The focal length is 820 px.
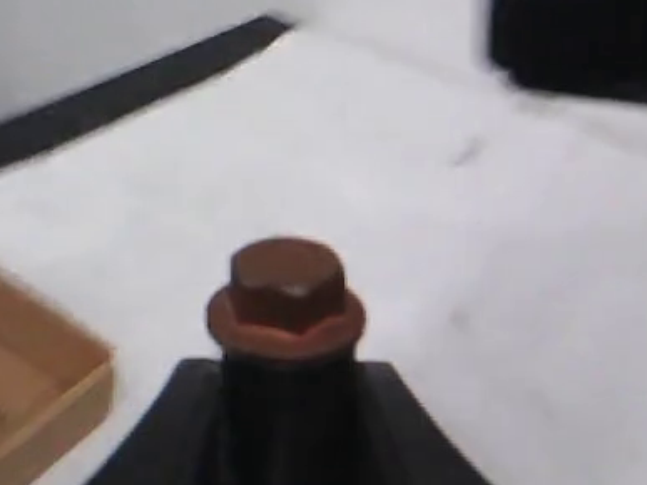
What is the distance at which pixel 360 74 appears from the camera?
772 mm

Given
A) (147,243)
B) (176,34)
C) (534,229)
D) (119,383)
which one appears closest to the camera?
(119,383)

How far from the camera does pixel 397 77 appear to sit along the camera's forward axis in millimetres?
779

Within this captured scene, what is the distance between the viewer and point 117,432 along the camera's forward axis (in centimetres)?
40.2

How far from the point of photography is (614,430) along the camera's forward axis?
1.534 feet

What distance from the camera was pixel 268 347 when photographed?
0.099 m

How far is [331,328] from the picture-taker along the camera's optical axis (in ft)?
0.332

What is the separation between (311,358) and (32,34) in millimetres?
1097

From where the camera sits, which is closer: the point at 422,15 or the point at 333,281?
the point at 333,281

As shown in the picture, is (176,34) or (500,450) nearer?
(500,450)

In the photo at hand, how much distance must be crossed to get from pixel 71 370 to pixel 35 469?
54 millimetres

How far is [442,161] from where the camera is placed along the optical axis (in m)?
0.670

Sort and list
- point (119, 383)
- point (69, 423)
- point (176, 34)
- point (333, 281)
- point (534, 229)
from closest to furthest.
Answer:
point (333, 281), point (69, 423), point (119, 383), point (534, 229), point (176, 34)

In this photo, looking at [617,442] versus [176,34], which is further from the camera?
[176,34]

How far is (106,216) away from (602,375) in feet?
1.045

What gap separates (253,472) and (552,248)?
1.709 feet

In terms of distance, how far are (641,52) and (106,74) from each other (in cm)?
96.0

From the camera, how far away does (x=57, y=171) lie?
557 mm

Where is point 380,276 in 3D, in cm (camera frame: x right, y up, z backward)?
(3.6, -2.2, -53.7)

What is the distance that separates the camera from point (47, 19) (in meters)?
1.047

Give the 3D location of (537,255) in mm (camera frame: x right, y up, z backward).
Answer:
(148, -8, -587)

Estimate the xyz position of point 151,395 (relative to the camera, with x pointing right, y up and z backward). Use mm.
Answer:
(-88, -78, -424)

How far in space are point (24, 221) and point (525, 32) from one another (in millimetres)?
419
